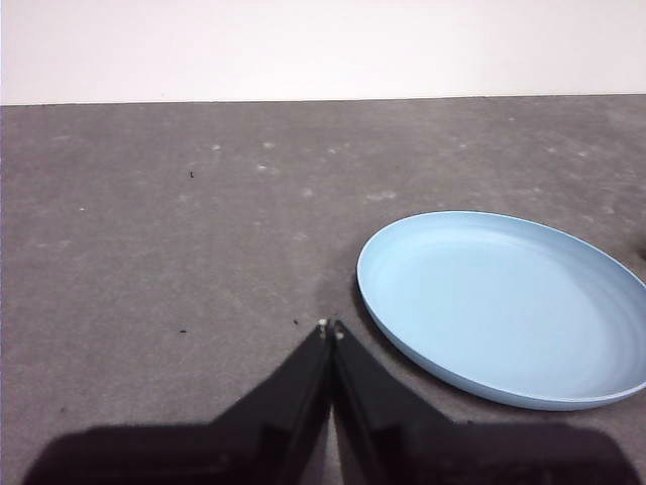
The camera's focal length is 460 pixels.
How far away does point (32, 117) sit from the point where this was shot (centimetres)?
Around 61.3 centimetres
How far does the camera sit from point (305, 179) (centimetres)?
Around 49.8 centimetres
Checking: how far is point (12, 155) from my camera right now (centimetres)?
Around 50.8 centimetres
Estimate depth: point (220, 252). (Unit: centimetres)
Around 36.9 centimetres
Camera distance of point (77, 220) (centimetres)?
Around 39.9 centimetres
What's the distance from my viewpoint to point (574, 24) (centimetres)?
Around 79.3 centimetres
Straight-line distance, point (305, 179) to point (82, 107) (centimetres)?
Around 38.3 centimetres
